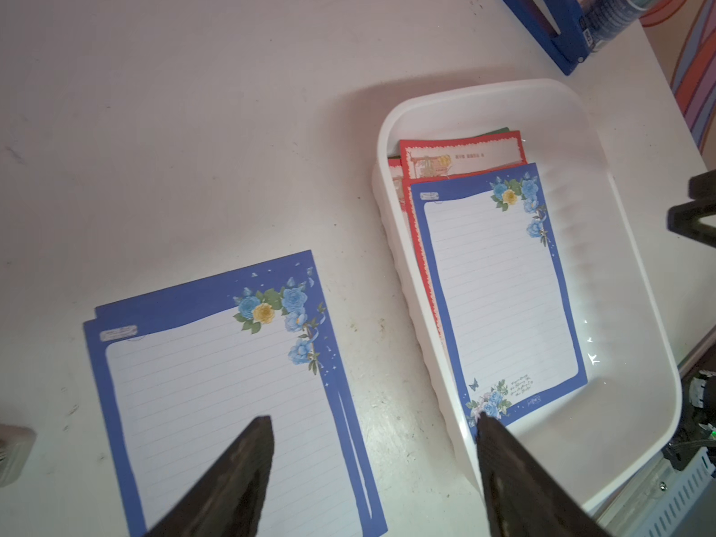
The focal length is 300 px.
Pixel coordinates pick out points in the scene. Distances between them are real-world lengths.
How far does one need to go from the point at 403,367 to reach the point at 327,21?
13.68 inches

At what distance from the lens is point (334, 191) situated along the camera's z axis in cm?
29.7

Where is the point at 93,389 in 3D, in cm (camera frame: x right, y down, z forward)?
(-19.5, 8.3, 23.4)

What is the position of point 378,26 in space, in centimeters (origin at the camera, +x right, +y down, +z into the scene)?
(2.4, -25.7, 33.7)

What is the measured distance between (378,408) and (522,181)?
29.0 centimetres

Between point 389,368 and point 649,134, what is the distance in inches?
20.10

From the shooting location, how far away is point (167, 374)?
245 mm

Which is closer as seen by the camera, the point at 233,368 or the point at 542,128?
the point at 233,368

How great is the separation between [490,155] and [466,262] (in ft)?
0.41

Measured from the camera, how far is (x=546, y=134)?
1.129 feet

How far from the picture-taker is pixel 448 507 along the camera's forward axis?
0.943ft

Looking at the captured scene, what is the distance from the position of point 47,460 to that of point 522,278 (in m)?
0.43

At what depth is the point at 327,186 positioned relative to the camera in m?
0.30

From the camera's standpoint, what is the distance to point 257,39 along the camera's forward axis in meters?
0.30

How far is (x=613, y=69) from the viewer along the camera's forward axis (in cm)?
42.6

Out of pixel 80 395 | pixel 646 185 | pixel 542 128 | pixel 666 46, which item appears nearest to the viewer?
pixel 80 395

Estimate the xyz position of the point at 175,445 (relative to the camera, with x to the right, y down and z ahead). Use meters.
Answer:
(-0.140, 0.127, 0.241)

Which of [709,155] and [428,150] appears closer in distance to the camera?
[428,150]

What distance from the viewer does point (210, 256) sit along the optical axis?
0.26 metres

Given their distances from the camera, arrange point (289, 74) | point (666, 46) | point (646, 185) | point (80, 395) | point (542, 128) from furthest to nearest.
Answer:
point (666, 46) → point (646, 185) → point (542, 128) → point (289, 74) → point (80, 395)

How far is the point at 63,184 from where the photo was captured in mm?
246

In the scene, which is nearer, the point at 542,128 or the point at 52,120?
the point at 52,120

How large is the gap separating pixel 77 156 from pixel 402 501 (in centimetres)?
38.9
